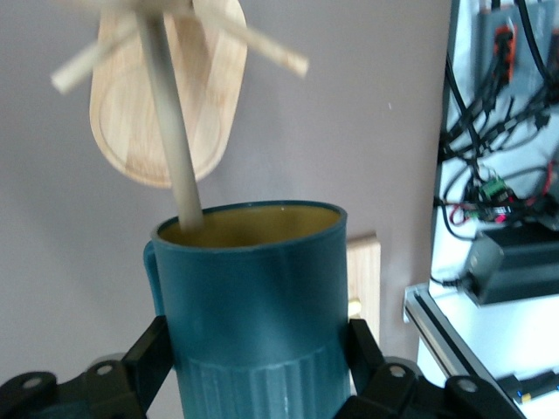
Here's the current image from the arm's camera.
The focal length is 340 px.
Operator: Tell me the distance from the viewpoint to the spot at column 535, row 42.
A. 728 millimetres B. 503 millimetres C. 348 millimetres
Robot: C
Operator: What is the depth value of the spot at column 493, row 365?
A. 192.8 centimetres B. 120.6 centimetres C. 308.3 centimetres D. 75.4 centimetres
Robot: D
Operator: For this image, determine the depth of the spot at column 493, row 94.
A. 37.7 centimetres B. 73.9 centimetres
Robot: A
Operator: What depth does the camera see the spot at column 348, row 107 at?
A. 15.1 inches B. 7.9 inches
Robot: A
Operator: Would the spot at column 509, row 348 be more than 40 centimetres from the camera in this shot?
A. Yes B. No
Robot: A
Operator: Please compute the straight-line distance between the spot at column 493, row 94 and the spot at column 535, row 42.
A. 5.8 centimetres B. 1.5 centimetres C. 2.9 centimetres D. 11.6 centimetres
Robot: A
